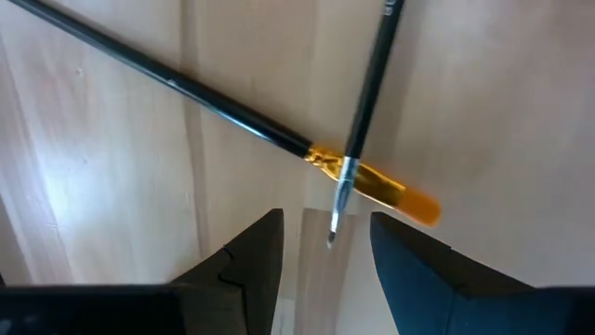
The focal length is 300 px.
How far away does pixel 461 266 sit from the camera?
66 millimetres

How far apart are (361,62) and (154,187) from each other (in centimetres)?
10.3

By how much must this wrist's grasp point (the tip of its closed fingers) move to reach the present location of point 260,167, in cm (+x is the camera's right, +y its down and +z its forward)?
(-2.6, -2.0, 1.3)

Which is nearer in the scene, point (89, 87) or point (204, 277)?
point (204, 277)

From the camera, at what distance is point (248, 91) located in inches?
4.40

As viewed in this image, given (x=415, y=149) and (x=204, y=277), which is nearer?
(x=204, y=277)

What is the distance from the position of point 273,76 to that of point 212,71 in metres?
0.024

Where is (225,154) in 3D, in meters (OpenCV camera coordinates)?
(-0.030, -0.007, 0.123)

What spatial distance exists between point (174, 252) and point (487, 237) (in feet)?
0.458

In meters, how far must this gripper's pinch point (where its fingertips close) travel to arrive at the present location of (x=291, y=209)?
0.022

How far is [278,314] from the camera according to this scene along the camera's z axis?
151mm

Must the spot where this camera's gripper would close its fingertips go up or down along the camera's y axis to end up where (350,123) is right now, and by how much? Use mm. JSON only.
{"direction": "up", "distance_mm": 36}

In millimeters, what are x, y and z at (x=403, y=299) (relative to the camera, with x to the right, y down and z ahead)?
(28, 35, 80)

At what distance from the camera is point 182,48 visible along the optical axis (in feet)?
0.362

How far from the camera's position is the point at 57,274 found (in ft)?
0.566

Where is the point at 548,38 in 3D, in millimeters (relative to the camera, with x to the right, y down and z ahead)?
(74, -39, 89)

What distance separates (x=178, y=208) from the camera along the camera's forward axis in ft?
0.452

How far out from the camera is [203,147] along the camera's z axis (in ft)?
0.406

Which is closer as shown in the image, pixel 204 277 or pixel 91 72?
pixel 204 277

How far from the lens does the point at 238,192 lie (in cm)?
12.8

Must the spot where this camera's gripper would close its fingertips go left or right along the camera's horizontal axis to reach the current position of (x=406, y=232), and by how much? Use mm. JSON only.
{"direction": "right", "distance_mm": 20}

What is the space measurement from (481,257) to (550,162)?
4.3cm

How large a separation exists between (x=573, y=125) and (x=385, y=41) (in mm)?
66

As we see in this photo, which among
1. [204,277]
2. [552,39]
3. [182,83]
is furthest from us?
[182,83]

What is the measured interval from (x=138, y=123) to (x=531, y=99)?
0.145 m

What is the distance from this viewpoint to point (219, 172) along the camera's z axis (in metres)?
0.127

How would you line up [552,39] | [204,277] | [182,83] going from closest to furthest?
1. [204,277]
2. [552,39]
3. [182,83]
